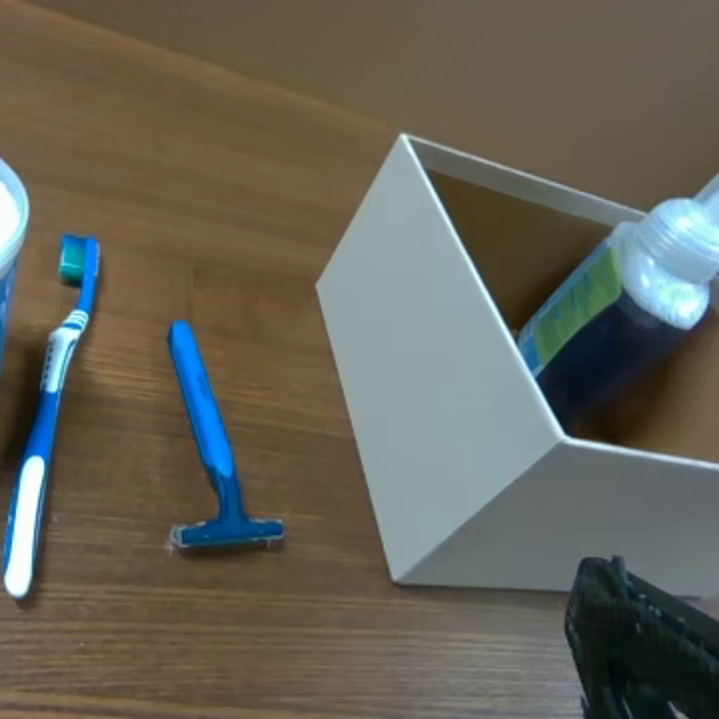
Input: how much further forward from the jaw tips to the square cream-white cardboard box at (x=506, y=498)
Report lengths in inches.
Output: ~4.0 inches
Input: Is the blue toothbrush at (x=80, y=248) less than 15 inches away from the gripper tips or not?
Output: yes
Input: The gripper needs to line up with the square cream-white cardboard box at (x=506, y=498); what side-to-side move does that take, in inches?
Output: right 3.2 inches
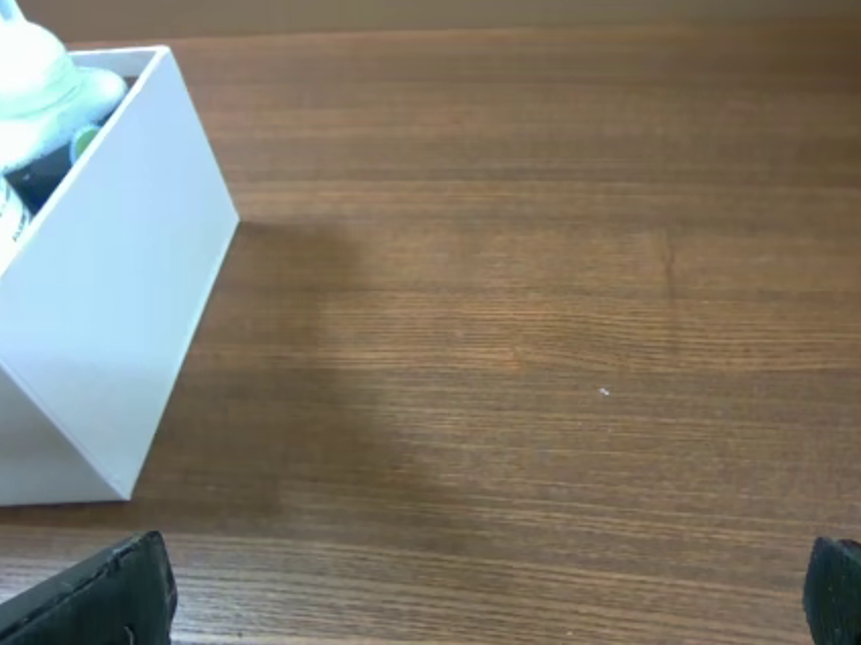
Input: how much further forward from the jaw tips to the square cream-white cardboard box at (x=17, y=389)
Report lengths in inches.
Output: ~4.0 inches
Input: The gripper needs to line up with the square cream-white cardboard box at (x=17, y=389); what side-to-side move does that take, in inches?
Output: left 6.0 inches
